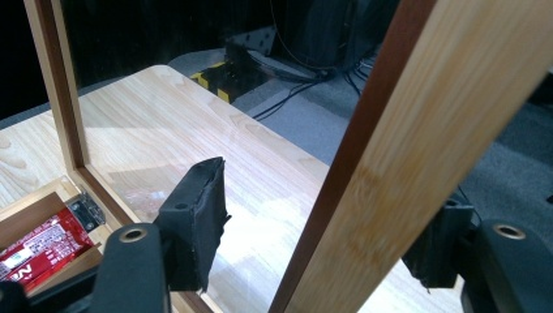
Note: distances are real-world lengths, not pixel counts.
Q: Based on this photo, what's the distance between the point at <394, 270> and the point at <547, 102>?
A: 195.5 centimetres
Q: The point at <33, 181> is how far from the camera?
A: 31.4 centimetres
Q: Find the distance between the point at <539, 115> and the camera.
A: 149.2 centimetres
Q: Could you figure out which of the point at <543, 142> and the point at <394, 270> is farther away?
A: the point at <543, 142>
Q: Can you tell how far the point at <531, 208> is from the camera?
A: 110.6 centimetres
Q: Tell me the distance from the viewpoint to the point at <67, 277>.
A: 18.4 centimetres
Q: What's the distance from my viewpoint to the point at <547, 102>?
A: 157.0 centimetres
